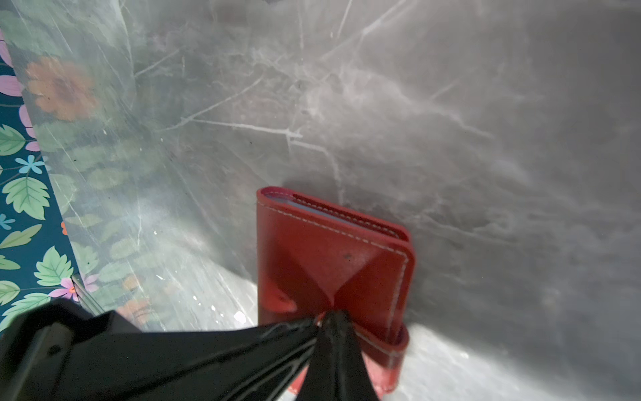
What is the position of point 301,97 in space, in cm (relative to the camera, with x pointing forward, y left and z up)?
(10.0, 1.3, 4.0)

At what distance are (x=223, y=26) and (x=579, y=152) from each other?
0.489 feet

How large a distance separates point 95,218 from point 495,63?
43.4cm

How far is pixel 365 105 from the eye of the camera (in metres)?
0.086

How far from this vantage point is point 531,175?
6.7 centimetres

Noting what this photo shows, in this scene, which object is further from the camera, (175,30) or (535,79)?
(175,30)

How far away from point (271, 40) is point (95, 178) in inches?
11.79

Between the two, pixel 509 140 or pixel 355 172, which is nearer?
pixel 509 140

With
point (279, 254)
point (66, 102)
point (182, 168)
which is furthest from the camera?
point (66, 102)

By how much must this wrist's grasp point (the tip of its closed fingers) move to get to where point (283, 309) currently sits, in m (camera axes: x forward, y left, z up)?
(0.016, 0.023, -0.002)

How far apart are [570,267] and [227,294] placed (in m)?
0.190

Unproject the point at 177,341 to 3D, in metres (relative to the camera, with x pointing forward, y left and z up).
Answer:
(0.088, 0.060, -0.054)

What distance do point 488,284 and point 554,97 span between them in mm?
58

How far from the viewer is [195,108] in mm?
139

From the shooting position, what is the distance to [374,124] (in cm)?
8.7

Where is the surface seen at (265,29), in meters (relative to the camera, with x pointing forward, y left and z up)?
(0.101, 0.029, 0.069)

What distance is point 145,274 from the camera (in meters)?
0.251

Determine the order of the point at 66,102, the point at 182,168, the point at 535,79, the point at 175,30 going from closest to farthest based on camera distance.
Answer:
the point at 535,79
the point at 175,30
the point at 182,168
the point at 66,102

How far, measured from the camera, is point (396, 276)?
0.081m

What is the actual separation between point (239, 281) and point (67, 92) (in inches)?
11.38

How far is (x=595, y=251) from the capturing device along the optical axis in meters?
0.064

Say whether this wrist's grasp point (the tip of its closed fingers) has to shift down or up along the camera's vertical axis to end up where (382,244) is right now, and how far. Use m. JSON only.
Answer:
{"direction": "up", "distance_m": 0.035}

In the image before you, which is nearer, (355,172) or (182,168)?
(355,172)

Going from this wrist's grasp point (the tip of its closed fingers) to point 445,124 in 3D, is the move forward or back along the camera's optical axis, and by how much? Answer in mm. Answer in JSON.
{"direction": "back", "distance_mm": 20}

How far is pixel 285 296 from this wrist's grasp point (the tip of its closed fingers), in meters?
0.026

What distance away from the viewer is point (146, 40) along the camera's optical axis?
0.487ft

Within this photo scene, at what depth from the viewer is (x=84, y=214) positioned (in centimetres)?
32.2
